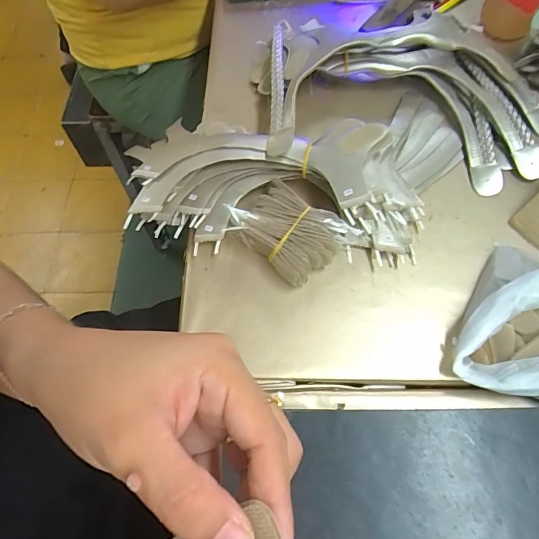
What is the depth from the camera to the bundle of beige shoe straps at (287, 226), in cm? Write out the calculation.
Opposite edges: (254, 198), (327, 265)
True size across the view ≈ 8.9 cm
Size in pixels = √((327 − 254)² + (265 − 198)²) = 99 px
Focal length ≈ 410 px
Distance from the camera = focal length × true size ÷ size in pixels = 410 × 8.9 ÷ 99 = 36.9 cm
